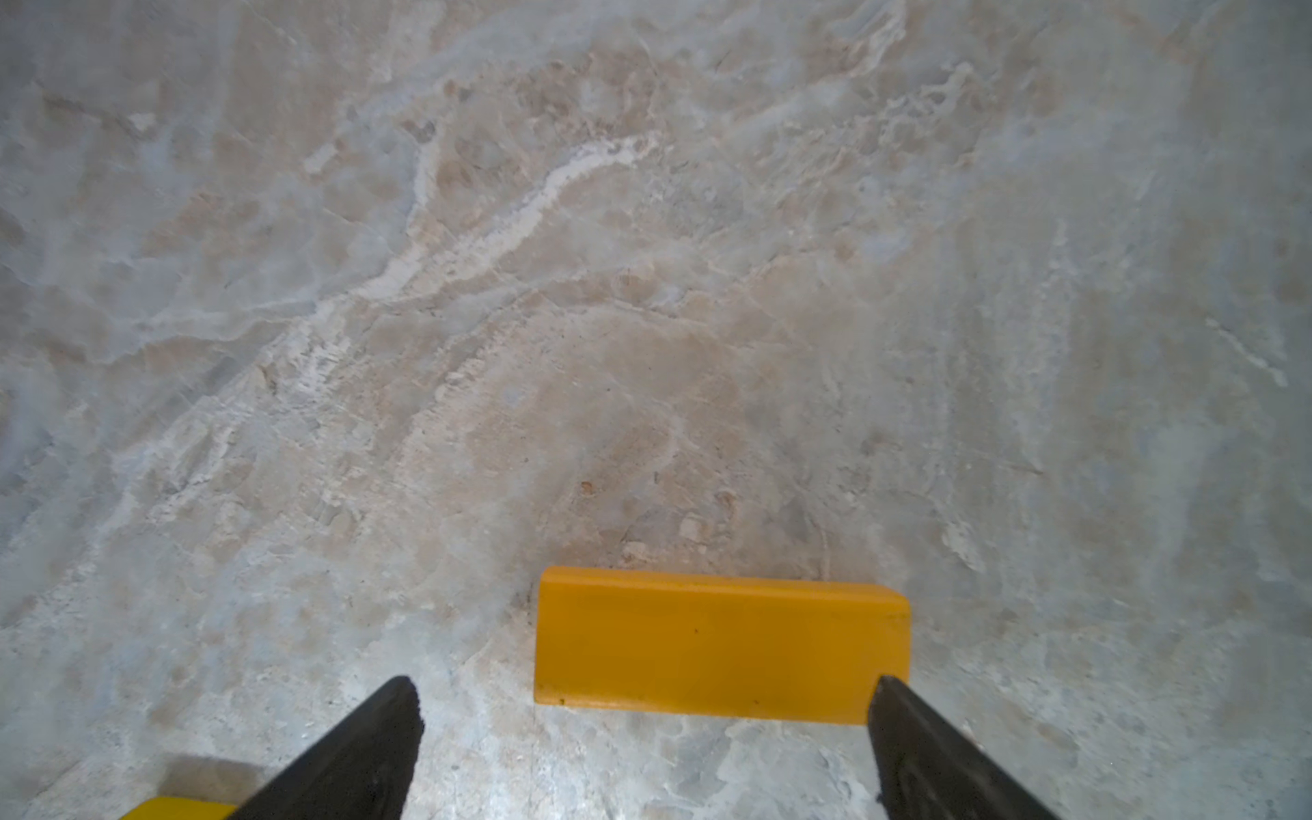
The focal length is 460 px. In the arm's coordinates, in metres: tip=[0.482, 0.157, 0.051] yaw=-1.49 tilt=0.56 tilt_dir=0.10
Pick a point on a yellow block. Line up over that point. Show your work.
Yellow block: at (720, 642)
Going straight down, the gripper lands at: (640, 663)
Error right in the picture ~ 0.019 m
Error up in the picture ~ 0.004 m
Picture right, in the arm's axes = (cos(yaw), sin(yaw)) = (cos(-1.49), sin(-1.49)) = (0.081, -0.997)
Picture up, in the arm's axes = (-sin(yaw), cos(yaw)) = (0.997, 0.081)
Move = error right * picture right + error up * picture up = 0.019 * (0.081, -0.997) + 0.004 * (0.997, 0.081) = (0.006, -0.019) m
Target = tip + move = (0.482, 0.157) + (0.006, -0.019) = (0.488, 0.138) m
Length of the move = sqrt(0.006**2 + (-0.019)**2) = 0.01992 m
Lined up before the move (within 0.02 m)? 0.01992 < 0.02, so yes
